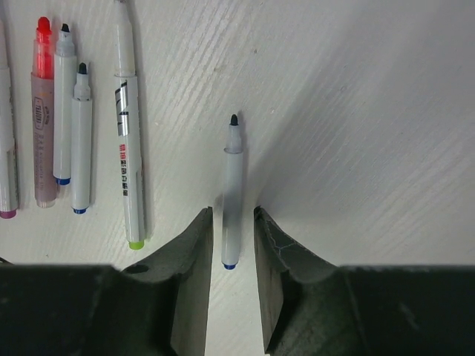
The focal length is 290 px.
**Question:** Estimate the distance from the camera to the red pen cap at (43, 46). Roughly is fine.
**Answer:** about 13 cm

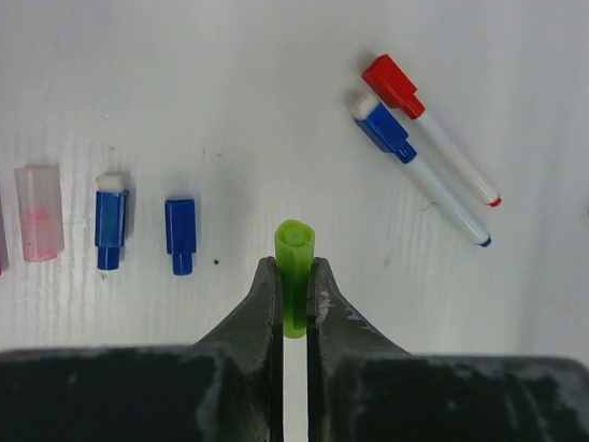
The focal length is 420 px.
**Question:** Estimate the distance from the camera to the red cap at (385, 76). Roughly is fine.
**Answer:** about 20 cm

